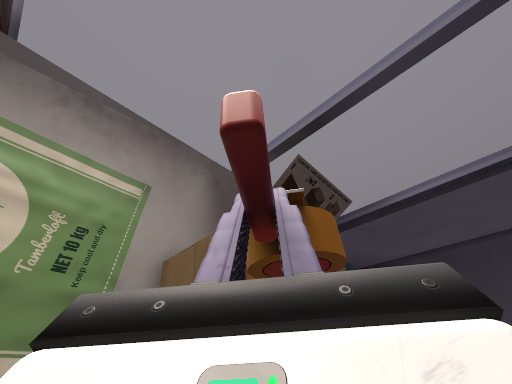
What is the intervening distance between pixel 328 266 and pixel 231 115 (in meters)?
0.20

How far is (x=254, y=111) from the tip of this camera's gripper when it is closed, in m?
0.12

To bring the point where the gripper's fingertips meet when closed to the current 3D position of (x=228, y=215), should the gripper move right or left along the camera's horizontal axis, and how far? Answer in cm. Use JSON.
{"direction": "left", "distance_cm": 2.5}

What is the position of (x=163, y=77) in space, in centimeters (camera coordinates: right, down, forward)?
(-40.9, -50.7, 97.9)

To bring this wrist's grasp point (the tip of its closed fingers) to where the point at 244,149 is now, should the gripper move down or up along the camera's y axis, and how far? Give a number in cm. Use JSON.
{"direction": "up", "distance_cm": 3.0}

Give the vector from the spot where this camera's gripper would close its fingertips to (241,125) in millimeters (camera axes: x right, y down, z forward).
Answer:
(-12, -39, -108)

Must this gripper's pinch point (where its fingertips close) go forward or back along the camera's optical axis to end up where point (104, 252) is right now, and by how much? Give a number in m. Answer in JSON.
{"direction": "forward", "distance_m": 0.228}

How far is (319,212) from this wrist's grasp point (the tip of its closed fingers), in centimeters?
6.5

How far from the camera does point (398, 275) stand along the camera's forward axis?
0.07m

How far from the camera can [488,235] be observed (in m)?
1.55

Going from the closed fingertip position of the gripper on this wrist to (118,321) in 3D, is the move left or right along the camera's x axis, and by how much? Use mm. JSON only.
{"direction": "left", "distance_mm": 47}

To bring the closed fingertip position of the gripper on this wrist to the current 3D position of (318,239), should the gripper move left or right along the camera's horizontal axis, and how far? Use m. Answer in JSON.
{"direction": "right", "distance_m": 0.053}

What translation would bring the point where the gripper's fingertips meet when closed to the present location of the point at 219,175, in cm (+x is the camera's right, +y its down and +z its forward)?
(-13.9, -7.0, 60.1)

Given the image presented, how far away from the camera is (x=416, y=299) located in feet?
0.20

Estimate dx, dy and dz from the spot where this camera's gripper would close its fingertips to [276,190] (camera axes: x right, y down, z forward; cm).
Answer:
(1.2, -1.1, -1.2)

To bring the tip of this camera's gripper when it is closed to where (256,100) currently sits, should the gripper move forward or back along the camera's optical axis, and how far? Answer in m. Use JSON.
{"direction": "back", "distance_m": 0.098}

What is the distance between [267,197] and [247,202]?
0.01 m

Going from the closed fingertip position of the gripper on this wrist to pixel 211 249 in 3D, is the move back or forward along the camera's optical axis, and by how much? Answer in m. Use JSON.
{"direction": "back", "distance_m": 0.090}

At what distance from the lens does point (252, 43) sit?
35.02 inches
